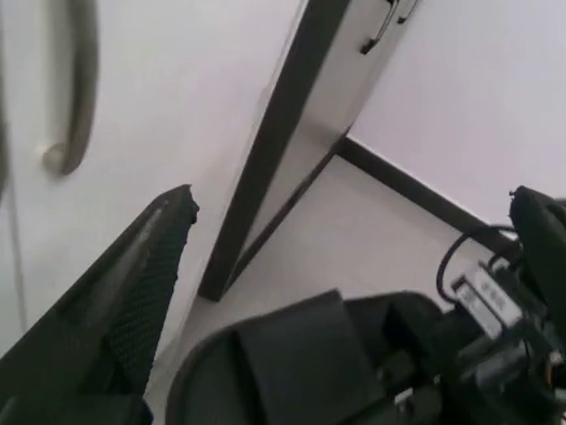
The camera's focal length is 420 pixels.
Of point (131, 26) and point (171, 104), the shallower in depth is point (131, 26).
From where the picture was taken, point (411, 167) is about 111cm away.
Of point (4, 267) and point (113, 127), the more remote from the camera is point (113, 127).
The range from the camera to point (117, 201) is 30cm.
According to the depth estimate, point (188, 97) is 34cm from the camera.
